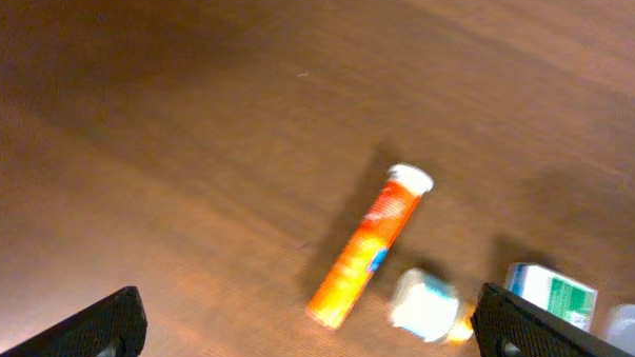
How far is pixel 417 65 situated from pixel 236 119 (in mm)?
185

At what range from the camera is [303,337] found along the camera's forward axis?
270 millimetres

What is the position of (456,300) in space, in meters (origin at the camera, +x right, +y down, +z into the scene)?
(0.100, 0.088, 0.246)

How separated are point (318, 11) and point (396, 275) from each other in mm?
272

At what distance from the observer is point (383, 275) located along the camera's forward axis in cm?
28.5

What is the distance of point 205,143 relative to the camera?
12.30 inches

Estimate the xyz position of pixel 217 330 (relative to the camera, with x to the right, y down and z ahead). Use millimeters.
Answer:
(-80, 121, 270)

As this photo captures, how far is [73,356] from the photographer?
0.067 meters

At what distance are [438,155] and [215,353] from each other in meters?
0.254

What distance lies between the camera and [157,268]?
0.281 metres

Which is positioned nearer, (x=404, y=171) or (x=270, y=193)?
(x=404, y=171)

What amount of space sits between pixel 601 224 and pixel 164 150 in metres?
0.397

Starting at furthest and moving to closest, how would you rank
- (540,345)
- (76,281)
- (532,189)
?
(532,189) > (76,281) > (540,345)

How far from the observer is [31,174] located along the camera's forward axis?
299 mm

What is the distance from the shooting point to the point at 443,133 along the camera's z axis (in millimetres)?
322

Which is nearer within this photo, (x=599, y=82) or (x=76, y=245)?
(x=76, y=245)

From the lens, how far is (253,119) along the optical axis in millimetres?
320

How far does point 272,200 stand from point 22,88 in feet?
0.873

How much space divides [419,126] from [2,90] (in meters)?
0.399

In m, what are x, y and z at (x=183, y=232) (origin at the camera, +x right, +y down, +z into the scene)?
(-0.114, 0.046, 0.290)

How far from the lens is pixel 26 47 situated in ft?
1.096

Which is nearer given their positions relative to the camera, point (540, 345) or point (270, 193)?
point (540, 345)

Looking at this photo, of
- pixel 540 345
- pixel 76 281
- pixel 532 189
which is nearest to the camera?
pixel 540 345
